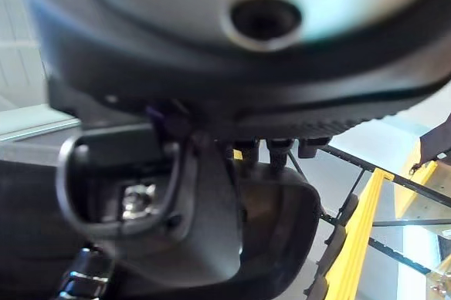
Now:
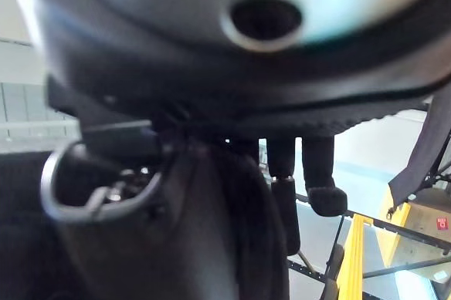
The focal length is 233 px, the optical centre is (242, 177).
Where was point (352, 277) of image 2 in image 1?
[361, 226]
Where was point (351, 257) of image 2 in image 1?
[364, 208]
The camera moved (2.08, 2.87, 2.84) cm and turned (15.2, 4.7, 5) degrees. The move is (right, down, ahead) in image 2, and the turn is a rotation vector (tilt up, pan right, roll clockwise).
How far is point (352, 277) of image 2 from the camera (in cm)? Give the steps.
Match in image 1: (361, 226)
Lens distortion: small
Without the rotation = (361, 226) rotated by (-15.2, -4.7, -5) degrees = (354, 282)
Parallax in y = 282 - 277 = 5 px, too small to triangulate
Depth ≈ 76.8 cm
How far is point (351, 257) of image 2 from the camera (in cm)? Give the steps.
Match in image 1: (364, 208)
Lens distortion: small
Without the rotation = (364, 208) rotated by (-15.2, -4.7, -5) degrees = (353, 261)
Parallax in y = 261 - 257 = 4 px, too small to triangulate
Depth ≈ 85.9 cm
